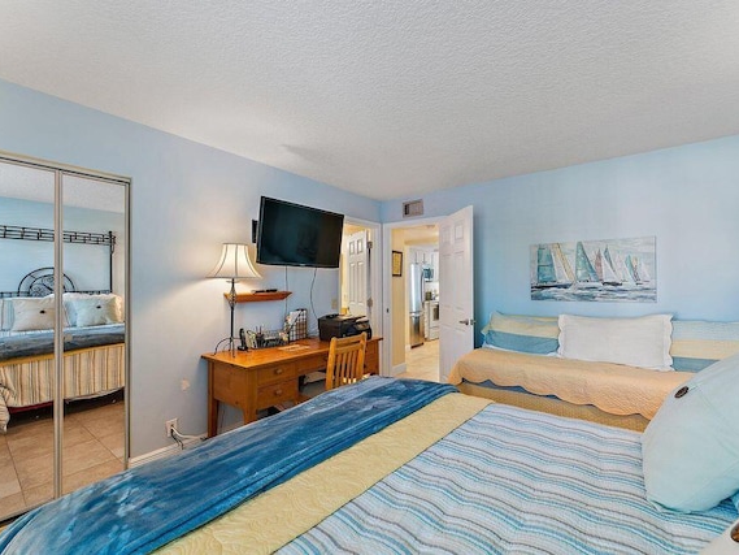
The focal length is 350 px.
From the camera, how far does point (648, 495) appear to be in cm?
98

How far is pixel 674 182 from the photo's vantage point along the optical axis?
2899 mm

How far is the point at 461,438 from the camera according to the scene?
4.57 ft

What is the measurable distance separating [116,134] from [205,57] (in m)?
1.06

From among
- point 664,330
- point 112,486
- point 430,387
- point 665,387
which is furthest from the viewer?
point 664,330

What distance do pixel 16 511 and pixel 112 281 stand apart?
136cm

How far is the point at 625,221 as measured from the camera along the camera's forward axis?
3106 mm

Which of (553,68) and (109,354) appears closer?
(553,68)

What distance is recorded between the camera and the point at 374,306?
14.8 feet

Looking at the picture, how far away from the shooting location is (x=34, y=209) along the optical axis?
2.04 meters

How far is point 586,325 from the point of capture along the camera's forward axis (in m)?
3.02

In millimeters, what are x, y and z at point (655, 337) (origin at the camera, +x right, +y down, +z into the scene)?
(2201, 461, 2715)

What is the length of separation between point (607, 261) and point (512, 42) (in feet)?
7.67

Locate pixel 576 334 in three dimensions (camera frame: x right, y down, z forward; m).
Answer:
(1.77, 0.49, 3.02)

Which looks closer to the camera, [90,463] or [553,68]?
[553,68]

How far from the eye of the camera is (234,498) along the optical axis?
37.8 inches

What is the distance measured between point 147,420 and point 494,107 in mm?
3142

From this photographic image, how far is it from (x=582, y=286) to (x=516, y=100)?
1957 millimetres

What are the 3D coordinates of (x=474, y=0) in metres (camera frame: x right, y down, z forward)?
(0.42, -1.09, 1.40)

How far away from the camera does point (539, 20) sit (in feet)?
4.93

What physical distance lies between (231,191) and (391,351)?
109 inches

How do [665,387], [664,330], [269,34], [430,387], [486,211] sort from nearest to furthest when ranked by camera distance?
1. [269,34]
2. [430,387]
3. [665,387]
4. [664,330]
5. [486,211]

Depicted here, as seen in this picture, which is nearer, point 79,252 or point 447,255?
point 79,252
